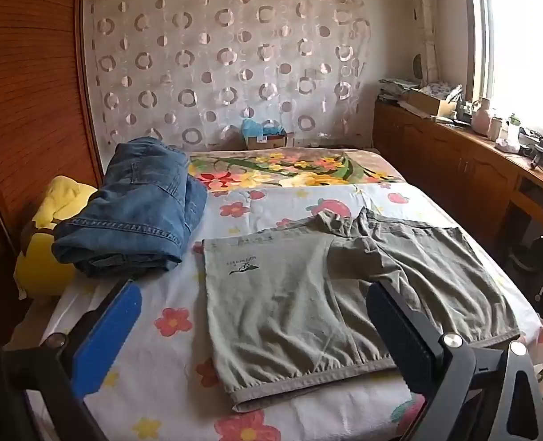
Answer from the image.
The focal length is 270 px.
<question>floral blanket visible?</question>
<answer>Yes</answer>
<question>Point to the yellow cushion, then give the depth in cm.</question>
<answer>x=43, y=247, 44.8 centimeters</answer>
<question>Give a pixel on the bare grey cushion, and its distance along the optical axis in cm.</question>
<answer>Not visible</answer>
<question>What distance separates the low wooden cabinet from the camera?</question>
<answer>117.4 centimeters</answer>
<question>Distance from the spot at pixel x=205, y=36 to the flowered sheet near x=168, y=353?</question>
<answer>209.6 centimeters</answer>
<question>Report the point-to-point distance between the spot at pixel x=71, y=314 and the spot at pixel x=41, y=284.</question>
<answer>32.1 centimeters</answer>
